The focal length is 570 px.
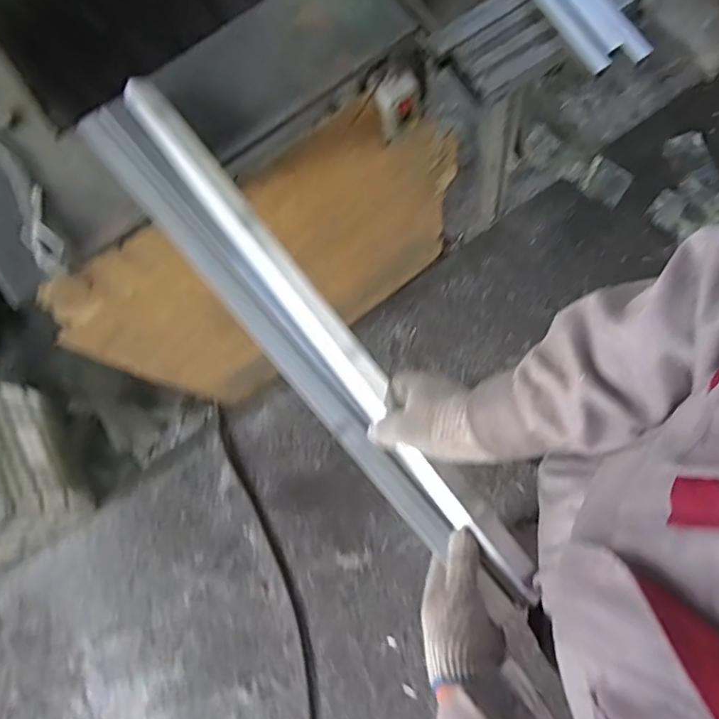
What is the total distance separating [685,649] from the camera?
0.192 meters

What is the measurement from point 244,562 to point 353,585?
0.260m

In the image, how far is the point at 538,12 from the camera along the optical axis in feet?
2.998

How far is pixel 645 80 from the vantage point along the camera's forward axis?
1475 millimetres

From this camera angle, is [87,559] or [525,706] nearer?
[525,706]

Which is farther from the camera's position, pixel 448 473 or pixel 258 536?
pixel 258 536

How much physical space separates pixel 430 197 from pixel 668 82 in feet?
2.933

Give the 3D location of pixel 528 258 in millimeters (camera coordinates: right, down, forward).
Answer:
(440, -261, 1435)

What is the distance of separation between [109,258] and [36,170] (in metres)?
0.142

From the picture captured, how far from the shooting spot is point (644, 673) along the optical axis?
25.3 cm

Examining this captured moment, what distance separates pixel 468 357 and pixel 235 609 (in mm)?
802

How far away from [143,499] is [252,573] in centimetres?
32.3

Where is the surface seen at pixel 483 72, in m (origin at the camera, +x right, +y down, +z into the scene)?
(0.203, -0.465, 0.906)

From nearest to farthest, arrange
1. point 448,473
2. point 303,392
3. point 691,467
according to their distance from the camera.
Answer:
point 691,467 < point 448,473 < point 303,392

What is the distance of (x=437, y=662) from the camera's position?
47.7 centimetres

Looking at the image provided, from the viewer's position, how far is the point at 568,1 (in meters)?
0.894

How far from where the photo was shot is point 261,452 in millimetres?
1404

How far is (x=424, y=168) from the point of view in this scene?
3.297 ft

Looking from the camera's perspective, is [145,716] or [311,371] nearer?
[311,371]

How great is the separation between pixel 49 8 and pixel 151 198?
30.0cm

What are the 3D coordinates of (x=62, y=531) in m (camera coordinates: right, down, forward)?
(-0.688, 0.406, 1.428)

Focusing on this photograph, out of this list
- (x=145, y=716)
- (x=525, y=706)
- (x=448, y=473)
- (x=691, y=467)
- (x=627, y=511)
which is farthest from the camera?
(x=145, y=716)

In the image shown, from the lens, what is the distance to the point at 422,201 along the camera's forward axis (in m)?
1.100
